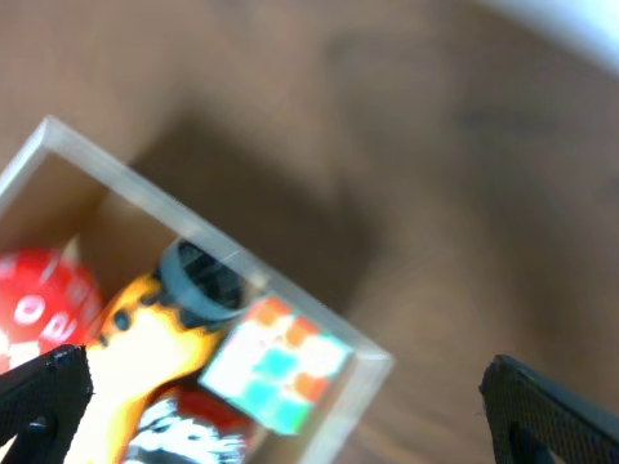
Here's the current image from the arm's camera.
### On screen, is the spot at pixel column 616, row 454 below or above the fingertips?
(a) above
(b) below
b

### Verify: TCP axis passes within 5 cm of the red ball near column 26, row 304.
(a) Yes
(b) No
b

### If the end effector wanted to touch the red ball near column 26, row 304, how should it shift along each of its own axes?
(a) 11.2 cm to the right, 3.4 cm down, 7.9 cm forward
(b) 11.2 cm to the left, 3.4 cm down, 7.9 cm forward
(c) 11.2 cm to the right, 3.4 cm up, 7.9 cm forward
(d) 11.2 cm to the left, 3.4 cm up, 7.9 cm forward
b

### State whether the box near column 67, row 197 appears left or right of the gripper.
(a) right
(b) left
b

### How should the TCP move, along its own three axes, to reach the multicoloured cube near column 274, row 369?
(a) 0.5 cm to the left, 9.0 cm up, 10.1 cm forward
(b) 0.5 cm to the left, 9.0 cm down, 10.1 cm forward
b

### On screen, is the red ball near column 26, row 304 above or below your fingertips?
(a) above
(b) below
a

